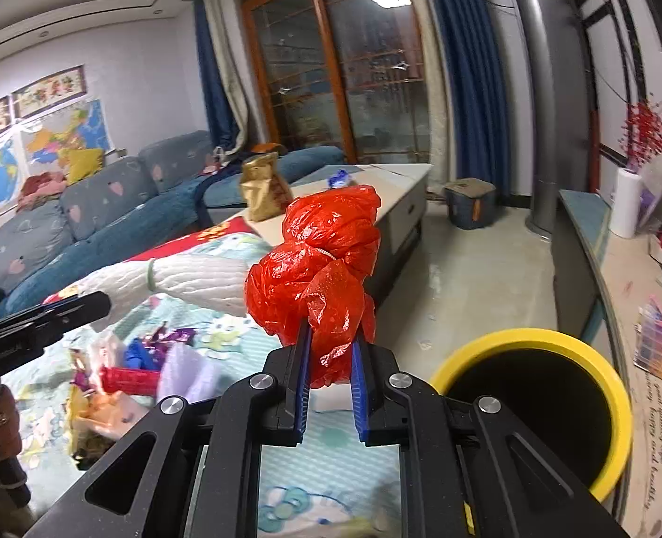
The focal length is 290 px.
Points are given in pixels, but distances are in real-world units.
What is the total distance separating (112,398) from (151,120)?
3365 mm

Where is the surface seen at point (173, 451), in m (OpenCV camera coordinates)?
(-0.038, 0.045, 0.052)

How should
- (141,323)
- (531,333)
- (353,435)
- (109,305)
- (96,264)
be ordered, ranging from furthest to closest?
(96,264) > (141,323) > (531,333) > (353,435) > (109,305)

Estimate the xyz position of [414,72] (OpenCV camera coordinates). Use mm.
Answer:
(660, -1513, 1797)

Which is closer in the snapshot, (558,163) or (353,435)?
(353,435)

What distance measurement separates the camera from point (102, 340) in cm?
28.5

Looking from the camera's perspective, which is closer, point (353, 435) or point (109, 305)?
point (109, 305)

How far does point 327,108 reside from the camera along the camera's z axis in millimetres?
2299

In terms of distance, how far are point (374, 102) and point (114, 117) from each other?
2618mm

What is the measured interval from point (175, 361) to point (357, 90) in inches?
97.59

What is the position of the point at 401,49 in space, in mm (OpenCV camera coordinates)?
(565, -1705, 1732)

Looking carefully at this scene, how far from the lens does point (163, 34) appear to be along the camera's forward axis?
2167 mm

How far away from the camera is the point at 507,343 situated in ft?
1.028

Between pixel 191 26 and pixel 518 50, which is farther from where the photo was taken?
pixel 191 26

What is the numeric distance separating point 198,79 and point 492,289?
3.482 meters

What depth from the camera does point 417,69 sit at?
176.9 centimetres

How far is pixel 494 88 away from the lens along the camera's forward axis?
1322mm

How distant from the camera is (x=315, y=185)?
1.415m

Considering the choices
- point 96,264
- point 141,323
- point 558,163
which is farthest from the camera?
point 96,264

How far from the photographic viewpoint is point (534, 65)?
948 mm

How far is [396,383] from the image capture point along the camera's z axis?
78mm

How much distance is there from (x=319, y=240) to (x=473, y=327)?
1035mm

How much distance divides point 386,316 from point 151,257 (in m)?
0.880
